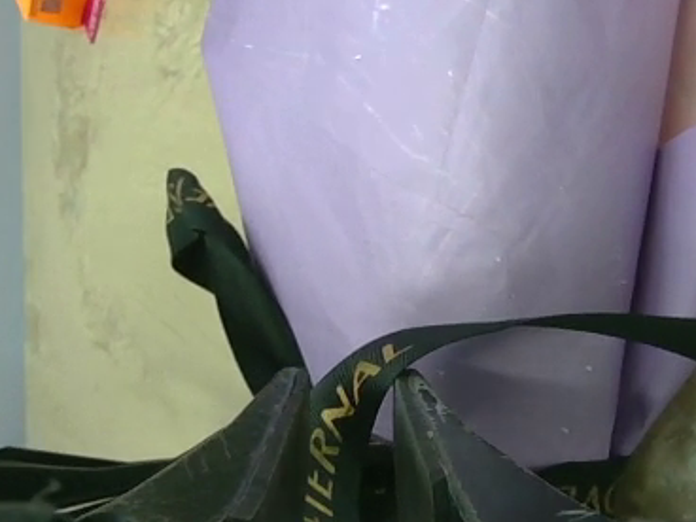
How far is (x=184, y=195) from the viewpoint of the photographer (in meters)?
0.232

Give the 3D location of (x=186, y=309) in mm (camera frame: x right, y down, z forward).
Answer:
(-86, 26, 395)

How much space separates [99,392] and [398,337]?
1.336 ft

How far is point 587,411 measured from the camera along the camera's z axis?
0.550 feet

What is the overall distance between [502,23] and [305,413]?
85mm

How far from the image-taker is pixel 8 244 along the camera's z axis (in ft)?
2.221

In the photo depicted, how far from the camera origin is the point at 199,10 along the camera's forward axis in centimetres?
37.8

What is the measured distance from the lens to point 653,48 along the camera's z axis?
153 millimetres

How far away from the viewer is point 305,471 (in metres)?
0.150

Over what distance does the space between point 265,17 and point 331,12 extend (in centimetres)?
2.5

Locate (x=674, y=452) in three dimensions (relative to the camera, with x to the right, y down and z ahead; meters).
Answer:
(0.079, 0.046, 0.176)

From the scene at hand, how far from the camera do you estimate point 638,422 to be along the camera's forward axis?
173mm

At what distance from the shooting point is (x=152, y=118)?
427 mm

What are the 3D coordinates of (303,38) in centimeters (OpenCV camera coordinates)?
(-1.0, -5.2, 17.6)

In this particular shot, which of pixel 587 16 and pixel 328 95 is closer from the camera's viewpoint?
pixel 587 16

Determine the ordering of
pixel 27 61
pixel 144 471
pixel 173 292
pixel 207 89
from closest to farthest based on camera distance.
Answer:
pixel 144 471 < pixel 207 89 < pixel 173 292 < pixel 27 61

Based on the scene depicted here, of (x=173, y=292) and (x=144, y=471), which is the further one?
(x=173, y=292)

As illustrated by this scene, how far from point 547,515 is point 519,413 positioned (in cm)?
9.5

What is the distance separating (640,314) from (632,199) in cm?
2.4

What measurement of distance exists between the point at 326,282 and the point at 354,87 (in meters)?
0.048

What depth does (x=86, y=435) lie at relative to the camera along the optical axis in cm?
53.8

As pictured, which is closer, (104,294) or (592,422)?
(592,422)

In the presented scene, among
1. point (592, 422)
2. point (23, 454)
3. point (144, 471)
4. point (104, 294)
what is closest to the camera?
point (592, 422)
